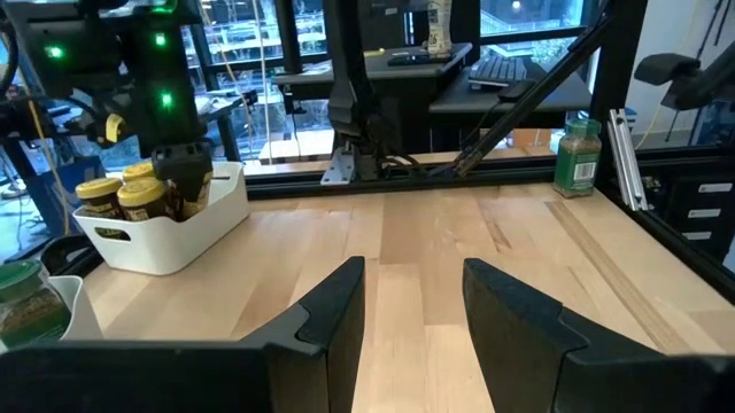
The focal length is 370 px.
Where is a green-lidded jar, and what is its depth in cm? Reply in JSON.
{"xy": [580, 145], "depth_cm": 51.3}
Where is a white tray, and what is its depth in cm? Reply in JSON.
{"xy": [167, 242], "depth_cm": 44.3}
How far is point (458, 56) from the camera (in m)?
1.051
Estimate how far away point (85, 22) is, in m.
0.315
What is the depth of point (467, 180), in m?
0.599
